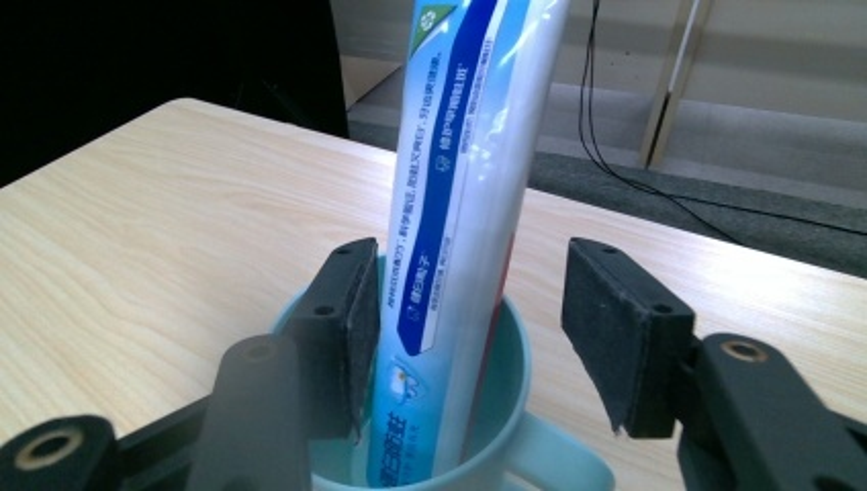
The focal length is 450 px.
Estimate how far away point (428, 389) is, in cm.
14.4
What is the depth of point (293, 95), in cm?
142.5
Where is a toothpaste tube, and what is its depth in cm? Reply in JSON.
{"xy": [465, 205], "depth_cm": 12.6}
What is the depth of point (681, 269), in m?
0.281
